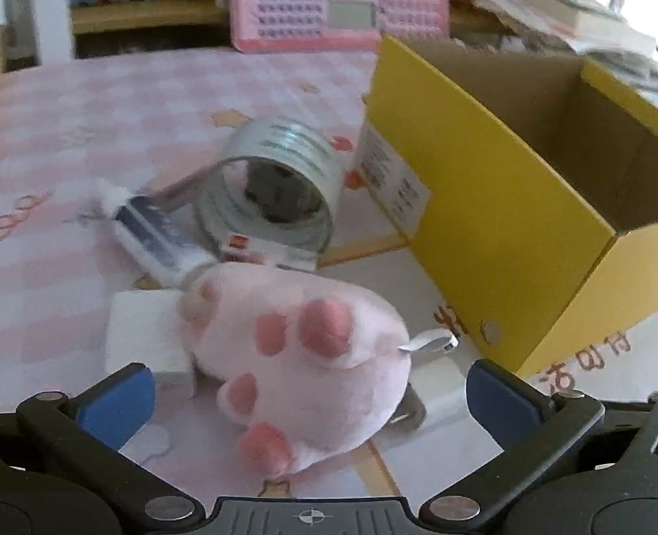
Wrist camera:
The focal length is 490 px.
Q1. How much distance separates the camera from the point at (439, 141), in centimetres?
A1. 27.6 cm

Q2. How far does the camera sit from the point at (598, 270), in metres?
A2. 0.193 m

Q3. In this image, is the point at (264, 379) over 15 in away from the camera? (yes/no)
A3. no

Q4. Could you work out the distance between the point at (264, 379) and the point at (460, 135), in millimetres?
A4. 169 mm

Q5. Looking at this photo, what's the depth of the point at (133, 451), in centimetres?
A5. 20.0 cm

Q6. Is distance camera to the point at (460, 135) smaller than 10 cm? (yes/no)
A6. no

